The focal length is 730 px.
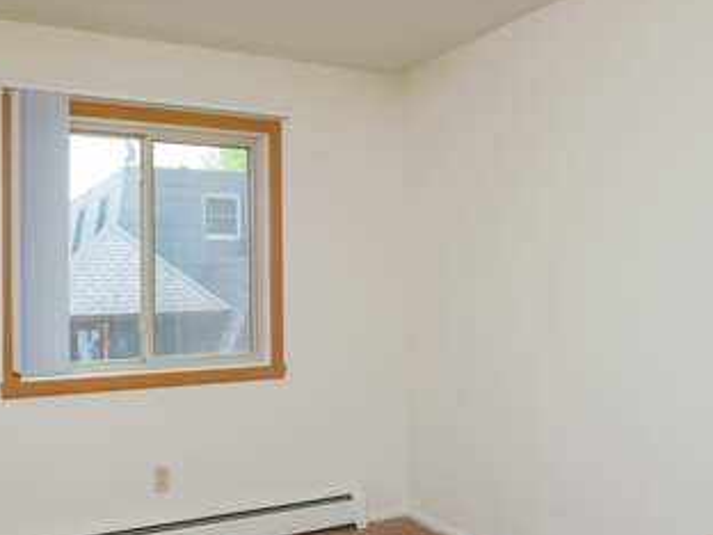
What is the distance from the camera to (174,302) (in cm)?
349

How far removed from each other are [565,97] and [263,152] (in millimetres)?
1456

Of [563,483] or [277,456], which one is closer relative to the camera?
[563,483]

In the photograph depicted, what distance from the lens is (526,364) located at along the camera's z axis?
318 cm

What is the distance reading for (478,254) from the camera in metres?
3.45

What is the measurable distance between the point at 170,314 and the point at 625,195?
2.08 m

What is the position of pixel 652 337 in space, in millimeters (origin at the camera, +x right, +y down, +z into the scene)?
(1046, 249, 2665)

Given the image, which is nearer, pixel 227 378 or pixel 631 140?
pixel 631 140

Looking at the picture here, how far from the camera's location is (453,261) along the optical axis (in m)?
3.60

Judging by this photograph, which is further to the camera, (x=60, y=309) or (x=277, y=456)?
(x=277, y=456)

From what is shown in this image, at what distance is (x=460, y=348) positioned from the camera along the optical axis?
3.56 metres

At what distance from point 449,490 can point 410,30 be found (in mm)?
2189

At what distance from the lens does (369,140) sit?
3875 mm

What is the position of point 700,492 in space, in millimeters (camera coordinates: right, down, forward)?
(1134, 748, 2486)

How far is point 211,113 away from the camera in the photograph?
3.42 metres

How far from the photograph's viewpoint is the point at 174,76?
333 centimetres

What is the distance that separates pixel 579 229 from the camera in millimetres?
2951

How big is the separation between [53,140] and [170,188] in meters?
0.65

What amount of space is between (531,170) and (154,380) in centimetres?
190

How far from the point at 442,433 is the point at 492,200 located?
47.0 inches

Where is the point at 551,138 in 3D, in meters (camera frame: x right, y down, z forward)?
(0.80, -0.53, 3.07)
